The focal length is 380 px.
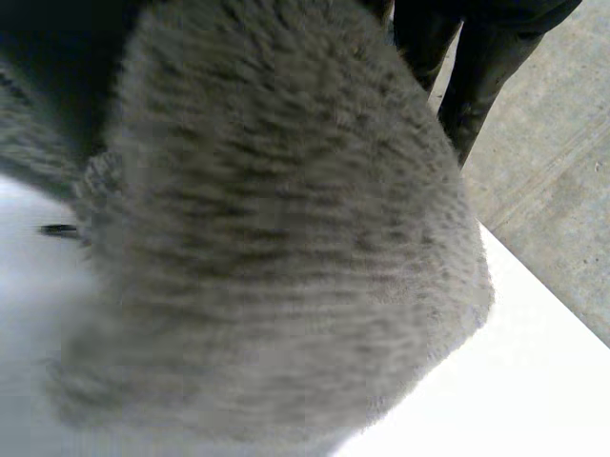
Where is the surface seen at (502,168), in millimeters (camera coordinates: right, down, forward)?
(293, -84, 545)

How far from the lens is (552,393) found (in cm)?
21.9

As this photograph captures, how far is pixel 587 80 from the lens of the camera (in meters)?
0.485

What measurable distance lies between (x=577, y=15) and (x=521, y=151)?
187 millimetres

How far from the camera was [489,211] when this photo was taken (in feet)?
1.817

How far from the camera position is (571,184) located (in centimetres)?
48.8

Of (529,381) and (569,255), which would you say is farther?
(569,255)

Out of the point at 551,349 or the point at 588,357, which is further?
the point at 588,357

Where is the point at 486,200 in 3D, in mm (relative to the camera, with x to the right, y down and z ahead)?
(275, -37, 557)

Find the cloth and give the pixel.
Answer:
(277, 239)

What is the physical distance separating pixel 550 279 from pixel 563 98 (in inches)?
9.61

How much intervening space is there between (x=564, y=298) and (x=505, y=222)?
123 mm

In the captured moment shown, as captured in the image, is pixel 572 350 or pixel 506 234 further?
pixel 506 234

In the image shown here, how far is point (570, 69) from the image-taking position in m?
0.497

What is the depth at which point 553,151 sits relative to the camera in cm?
50.5

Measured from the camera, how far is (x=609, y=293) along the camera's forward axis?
1.496 feet

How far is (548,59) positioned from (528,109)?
69 millimetres

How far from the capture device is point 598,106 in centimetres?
47.5
